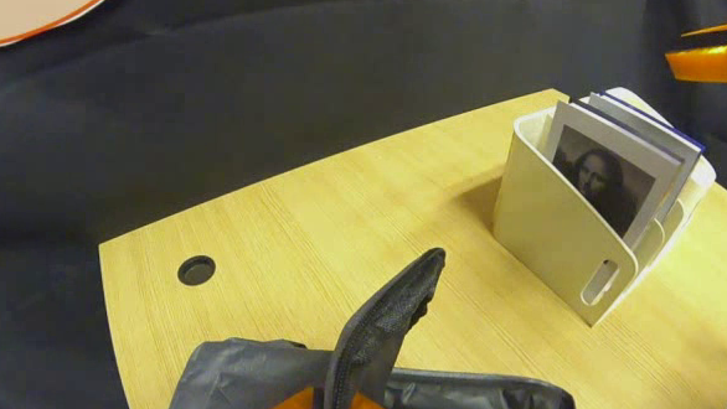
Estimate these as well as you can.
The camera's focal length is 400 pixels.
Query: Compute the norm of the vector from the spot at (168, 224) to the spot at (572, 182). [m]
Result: About 0.644 m
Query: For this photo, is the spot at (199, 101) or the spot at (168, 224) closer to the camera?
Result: The spot at (199, 101)
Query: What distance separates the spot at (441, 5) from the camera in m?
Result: About 0.647 m
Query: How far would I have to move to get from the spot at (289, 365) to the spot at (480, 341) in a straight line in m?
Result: About 0.243 m
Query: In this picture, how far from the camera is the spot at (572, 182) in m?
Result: About 0.479 m
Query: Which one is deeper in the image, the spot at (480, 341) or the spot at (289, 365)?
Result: The spot at (480, 341)
